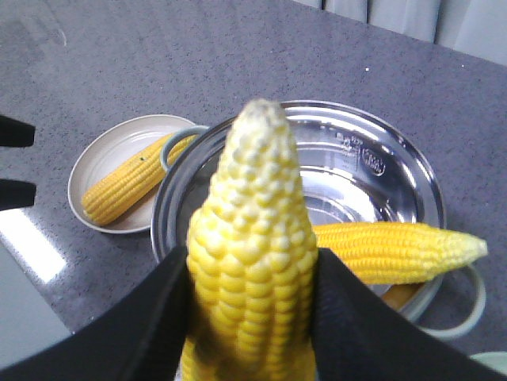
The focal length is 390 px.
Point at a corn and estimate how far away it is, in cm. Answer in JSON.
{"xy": [391, 253], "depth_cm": 25.4}
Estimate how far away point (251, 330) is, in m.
0.108
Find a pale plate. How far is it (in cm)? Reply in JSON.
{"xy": [127, 138], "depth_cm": 58.1}
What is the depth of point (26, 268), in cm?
49.2
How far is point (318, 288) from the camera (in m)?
0.105
